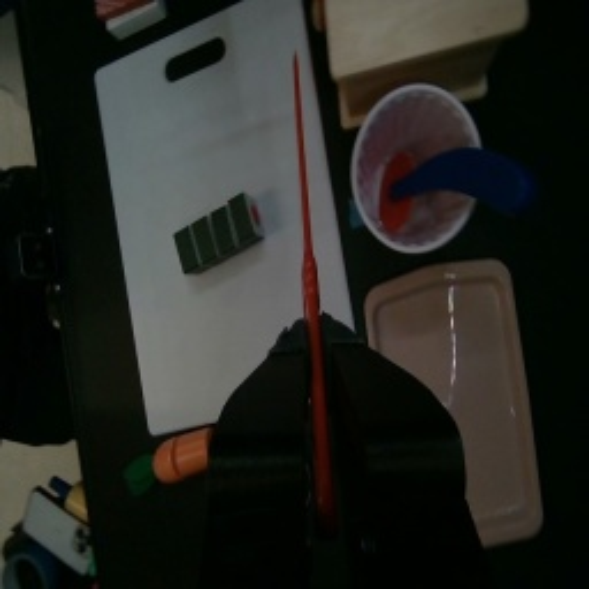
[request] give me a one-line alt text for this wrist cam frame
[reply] A gripper holds a thin red knife-like tool above a table with toy food, a cutting board, a cup and a tray.
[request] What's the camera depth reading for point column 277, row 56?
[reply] It's 419 mm away.
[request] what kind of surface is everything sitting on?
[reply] The items are on a black tabletop.
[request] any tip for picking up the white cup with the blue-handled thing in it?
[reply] Keep it upright and grip gently.
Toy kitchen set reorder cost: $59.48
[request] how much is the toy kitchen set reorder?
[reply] The reorder costs $59.48.
